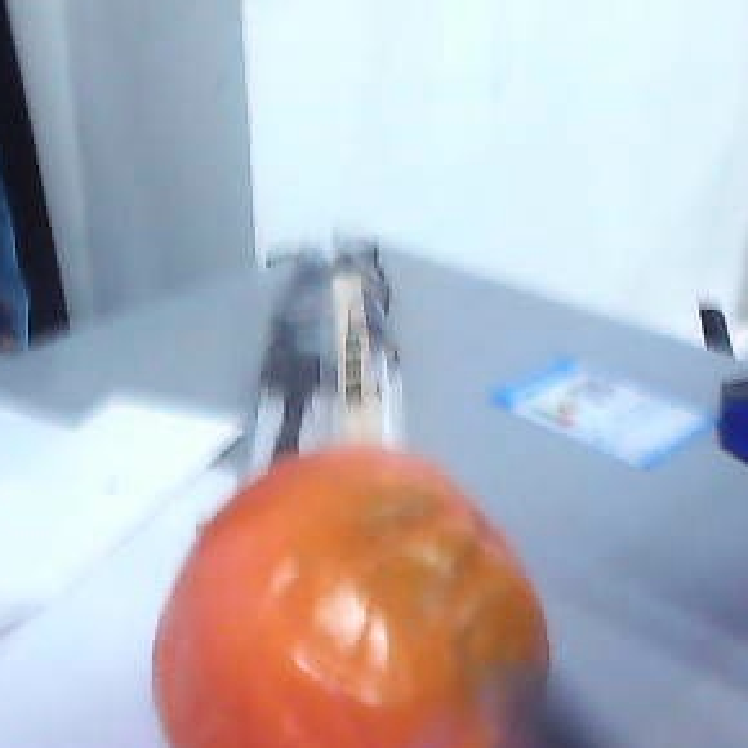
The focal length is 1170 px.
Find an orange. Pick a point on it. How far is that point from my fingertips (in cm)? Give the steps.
Where the fingertips would meet: at (206, 678), depth ≈ 9.5 cm
Orange: at (352, 633), depth ≈ 20.1 cm
Forward = object depth - fingertip depth = 20.1 - 9.5 = 10.6 cm
Right of the fingertips ≈ 1.4 cm
Down from the fingertips ≈ 3.5 cm
Total distance = √(forward² + right² + down²) = √(10.6² + 1.4² + 3.5²) = 11.3 cm
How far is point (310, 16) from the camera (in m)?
0.636
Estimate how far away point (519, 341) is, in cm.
45.8
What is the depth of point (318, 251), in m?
0.520
